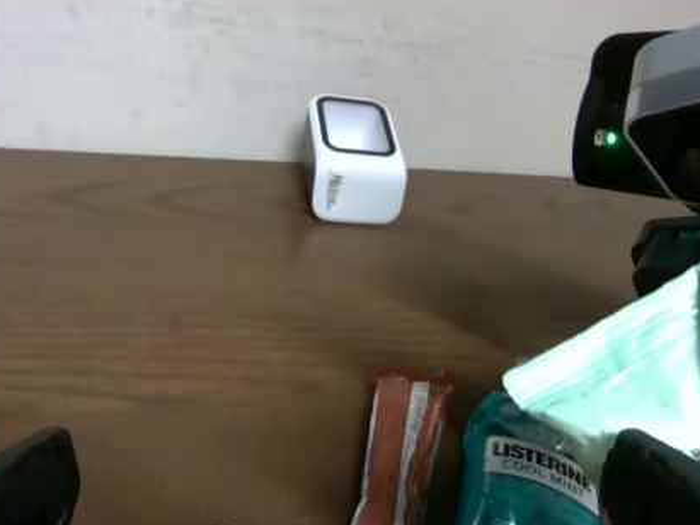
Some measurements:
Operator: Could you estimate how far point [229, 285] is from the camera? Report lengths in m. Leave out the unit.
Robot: 0.416
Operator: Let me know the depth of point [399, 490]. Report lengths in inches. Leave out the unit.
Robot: 10.7
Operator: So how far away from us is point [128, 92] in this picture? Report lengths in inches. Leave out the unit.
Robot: 21.3
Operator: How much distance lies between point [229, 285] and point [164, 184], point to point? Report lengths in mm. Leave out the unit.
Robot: 171
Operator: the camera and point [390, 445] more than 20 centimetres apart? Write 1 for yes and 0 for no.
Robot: 1
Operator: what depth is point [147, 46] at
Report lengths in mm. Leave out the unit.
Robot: 523
